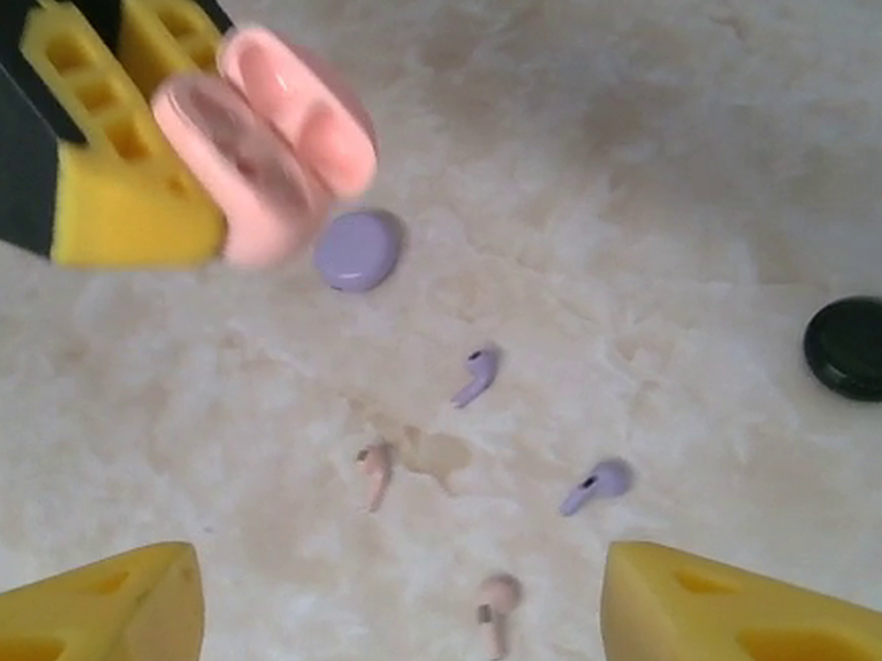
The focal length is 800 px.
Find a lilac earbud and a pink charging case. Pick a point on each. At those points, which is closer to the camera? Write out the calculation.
Lilac earbud: at (611, 475), depth ≈ 36.5 cm
Pink charging case: at (272, 138), depth ≈ 18.9 cm
Depths: 18.9 < 36.5
Closer to the camera: pink charging case
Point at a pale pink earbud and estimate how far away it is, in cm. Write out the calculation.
Position in the image: (499, 595)
Edge pixels: (493, 660), (501, 575)
Apparent size = √((501 − 493)² + (660 − 575)²) = 85 px
Actual size ≈ 3.6 cm
Distance = focal length × actual size ÷ apparent size = 800 × 3.6 ÷ 85 = 33.9 cm
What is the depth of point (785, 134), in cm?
43.0
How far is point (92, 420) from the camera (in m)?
0.481
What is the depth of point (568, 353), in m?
0.408
